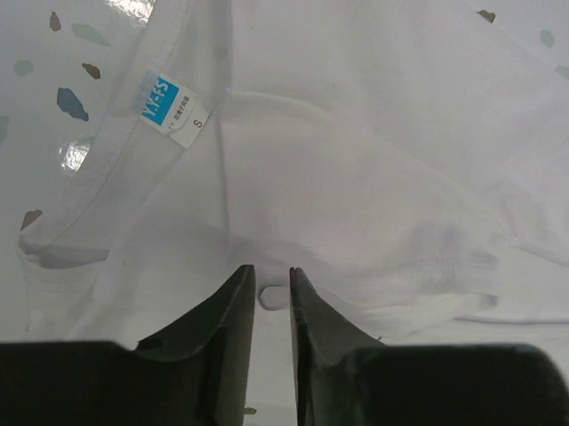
Question: Am I right that the spot at x=524, y=75 is closer to the camera than the spot at x=243, y=354, or not?
A: Yes
B: No
Answer: B

Question: Estimate how far the spot at x=244, y=200 lies from the blue size label located at x=168, y=103 in the physical scene.
A: 247 mm
B: 121 mm
C: 29 mm
D: 59 mm
Answer: D

Question: Range to the blue size label located at x=168, y=103?
A: 32 mm
B: 161 mm
C: 55 mm
D: 94 mm
Answer: B

Question: Find the depth of the spot at x=257, y=25.
A: 105 mm
B: 159 mm
Answer: B

Question: Tell me the distance between the spot at x=524, y=75 and the spot at x=59, y=245.
A: 1779 mm
B: 947 mm
C: 504 mm
D: 268 mm
Answer: D

Question: camera to the spot at x=468, y=76 distance pls
A: 123 mm
B: 190 mm
Answer: B

Question: Tell me which of the spot at x=59, y=245 and the spot at x=520, y=213 is more distant from the lens.
A: the spot at x=59, y=245
B: the spot at x=520, y=213
Answer: B

Question: In this picture, how far from the camera is the spot at x=244, y=200?
A: 182 mm
B: 309 mm
Answer: A

